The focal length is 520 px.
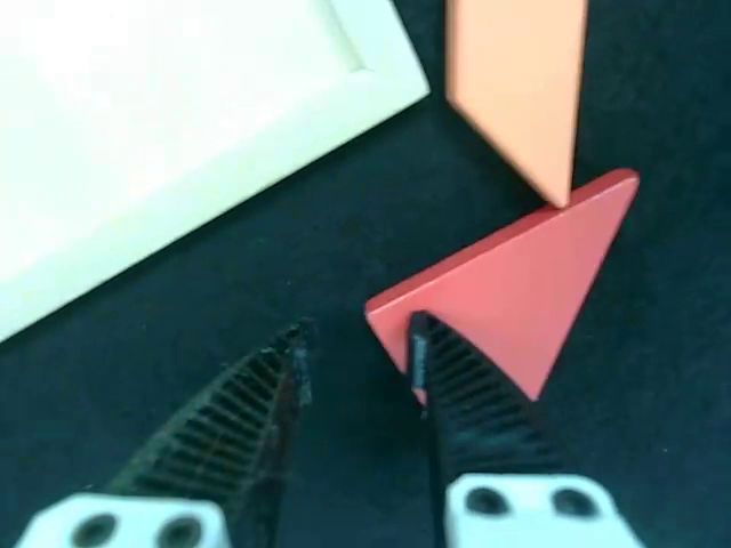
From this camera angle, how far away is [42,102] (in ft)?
0.34

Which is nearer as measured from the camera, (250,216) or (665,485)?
(250,216)

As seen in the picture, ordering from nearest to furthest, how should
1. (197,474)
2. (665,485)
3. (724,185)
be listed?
(197,474)
(724,185)
(665,485)

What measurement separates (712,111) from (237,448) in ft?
0.42

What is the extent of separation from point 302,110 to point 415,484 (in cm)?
10.9

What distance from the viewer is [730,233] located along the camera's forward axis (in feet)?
0.44

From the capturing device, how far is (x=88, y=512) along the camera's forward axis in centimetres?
7.5

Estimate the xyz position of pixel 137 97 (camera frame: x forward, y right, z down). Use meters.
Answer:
(0.104, -0.044, -0.034)

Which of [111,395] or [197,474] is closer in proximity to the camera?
[197,474]

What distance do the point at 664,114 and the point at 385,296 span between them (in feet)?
0.25

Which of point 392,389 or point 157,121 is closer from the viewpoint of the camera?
point 157,121

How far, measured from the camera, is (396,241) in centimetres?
12.3

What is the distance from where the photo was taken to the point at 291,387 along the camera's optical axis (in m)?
0.11

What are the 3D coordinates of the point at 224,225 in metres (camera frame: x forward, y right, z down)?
(0.117, -0.030, -0.009)

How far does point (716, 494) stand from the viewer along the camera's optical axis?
16.8cm

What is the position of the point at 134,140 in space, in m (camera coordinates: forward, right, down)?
(0.107, -0.046, -0.026)

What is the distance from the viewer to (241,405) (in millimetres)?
99

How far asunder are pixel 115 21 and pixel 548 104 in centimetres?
8.9

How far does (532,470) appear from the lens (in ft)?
0.28

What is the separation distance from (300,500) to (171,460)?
0.07 m

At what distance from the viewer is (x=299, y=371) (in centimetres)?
11.7

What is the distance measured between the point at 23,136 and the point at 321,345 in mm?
79

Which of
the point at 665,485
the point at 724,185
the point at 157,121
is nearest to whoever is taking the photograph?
the point at 157,121
